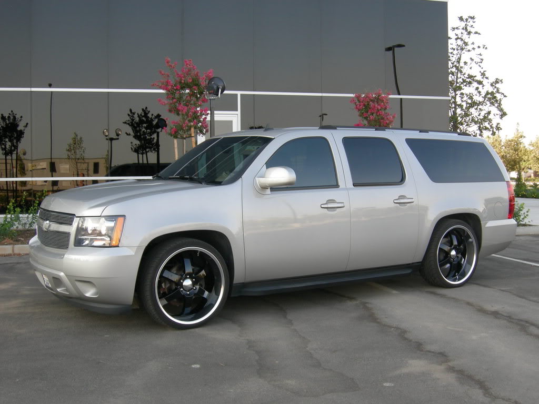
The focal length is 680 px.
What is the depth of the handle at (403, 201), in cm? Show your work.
Edge pixels: (393, 201), (414, 199)
Actual size: about 21.8 cm
Apparent size = sqrt((414 - 393)^2 + (201 - 199)^2) = 21 px
Distance from the camera = focal length * actual size / apparent size = 680 * 21.8 / 21 = 705.9 cm
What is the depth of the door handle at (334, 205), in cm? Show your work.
Edge pixels: (320, 205), (344, 204)
Actual size: about 23.1 cm
Apparent size = sqrt((344 - 320)^2 + (205 - 204)^2) = 24 px
Distance from the camera = focal length * actual size / apparent size = 680 * 23.1 / 24 = 654.5 cm
